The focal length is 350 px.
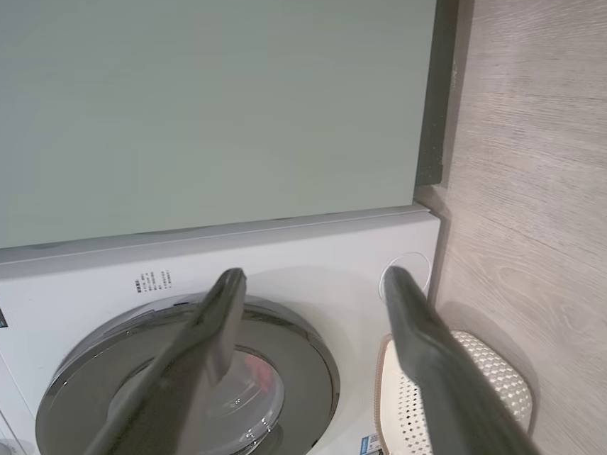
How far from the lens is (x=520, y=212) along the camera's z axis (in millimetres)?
511

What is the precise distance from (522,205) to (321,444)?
0.66 m

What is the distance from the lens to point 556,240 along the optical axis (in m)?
0.46

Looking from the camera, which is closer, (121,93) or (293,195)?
(121,93)

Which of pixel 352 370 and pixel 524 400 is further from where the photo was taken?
pixel 352 370

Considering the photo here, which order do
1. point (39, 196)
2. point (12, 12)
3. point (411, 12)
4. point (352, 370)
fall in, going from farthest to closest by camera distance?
point (352, 370), point (411, 12), point (39, 196), point (12, 12)

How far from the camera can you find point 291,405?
658 mm

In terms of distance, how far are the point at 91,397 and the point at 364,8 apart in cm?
69.7

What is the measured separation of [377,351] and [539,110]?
51.1cm

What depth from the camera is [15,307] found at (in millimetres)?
463

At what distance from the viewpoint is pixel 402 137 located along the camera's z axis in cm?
57.2

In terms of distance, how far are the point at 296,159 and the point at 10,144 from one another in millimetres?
355

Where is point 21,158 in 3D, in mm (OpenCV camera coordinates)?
(-340, -83, 424)

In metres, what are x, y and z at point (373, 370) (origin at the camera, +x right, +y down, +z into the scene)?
(0.151, 0.309, 0.723)

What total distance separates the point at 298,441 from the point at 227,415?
0.17 metres

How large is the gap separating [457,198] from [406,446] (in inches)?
20.39

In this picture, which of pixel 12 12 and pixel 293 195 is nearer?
pixel 12 12

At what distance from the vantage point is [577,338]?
43.5 cm

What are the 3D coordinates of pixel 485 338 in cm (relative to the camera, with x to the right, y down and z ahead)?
(32.8, 20.0, 60.0)

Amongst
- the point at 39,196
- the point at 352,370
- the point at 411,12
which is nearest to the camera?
the point at 39,196

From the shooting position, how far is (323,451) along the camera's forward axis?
2.543 feet

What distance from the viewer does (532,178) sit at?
19.17 inches

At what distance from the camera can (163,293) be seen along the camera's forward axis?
1.698ft
